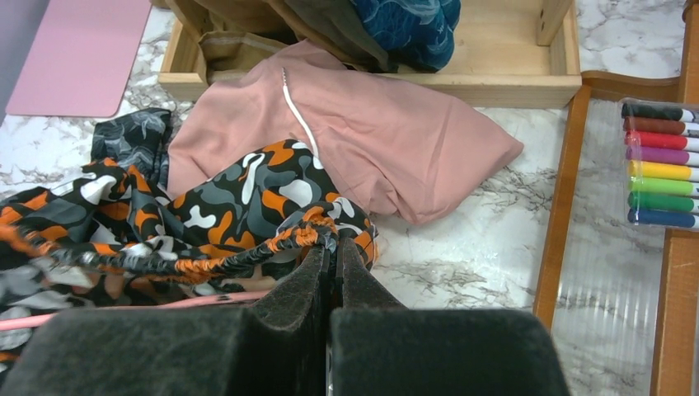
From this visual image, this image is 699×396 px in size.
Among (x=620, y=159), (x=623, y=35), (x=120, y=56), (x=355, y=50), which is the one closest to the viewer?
(x=355, y=50)

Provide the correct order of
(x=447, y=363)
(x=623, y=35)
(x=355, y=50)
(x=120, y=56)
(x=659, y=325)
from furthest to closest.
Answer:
(x=120, y=56) → (x=623, y=35) → (x=355, y=50) → (x=659, y=325) → (x=447, y=363)

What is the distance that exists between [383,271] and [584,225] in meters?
0.25

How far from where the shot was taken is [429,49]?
1.330 ft

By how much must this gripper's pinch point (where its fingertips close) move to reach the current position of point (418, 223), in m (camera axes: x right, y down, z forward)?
(0.081, 0.008, 0.256)

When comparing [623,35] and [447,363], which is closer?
[447,363]

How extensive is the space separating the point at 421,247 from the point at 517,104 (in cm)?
23.0

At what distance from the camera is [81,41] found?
0.63 meters

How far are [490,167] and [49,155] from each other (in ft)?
2.20

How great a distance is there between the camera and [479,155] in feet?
1.38

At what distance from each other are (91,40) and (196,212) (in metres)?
0.52

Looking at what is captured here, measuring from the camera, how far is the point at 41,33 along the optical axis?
64.9cm

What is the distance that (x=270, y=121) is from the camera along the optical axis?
387mm

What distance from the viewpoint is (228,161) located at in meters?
0.42

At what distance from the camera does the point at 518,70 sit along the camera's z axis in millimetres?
492

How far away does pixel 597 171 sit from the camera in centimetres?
44.3

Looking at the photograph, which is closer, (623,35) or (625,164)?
(625,164)

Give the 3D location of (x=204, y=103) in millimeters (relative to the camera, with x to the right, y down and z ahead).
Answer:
(-172, -113, 418)

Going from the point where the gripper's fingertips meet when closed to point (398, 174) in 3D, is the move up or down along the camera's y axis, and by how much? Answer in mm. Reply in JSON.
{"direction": "up", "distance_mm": 47}

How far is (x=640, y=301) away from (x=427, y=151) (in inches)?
11.49

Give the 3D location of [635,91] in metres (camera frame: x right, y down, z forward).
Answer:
(0.353, -0.135, 0.439)

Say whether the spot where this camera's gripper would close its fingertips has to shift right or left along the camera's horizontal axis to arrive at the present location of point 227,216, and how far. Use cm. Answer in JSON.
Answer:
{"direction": "left", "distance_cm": 10.8}

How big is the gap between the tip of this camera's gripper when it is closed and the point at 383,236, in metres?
0.31

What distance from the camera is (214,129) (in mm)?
435

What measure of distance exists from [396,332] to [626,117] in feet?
1.12

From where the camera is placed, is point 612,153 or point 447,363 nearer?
point 447,363

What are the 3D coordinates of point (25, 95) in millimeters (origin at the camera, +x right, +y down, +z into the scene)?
(-564, -181, 613)
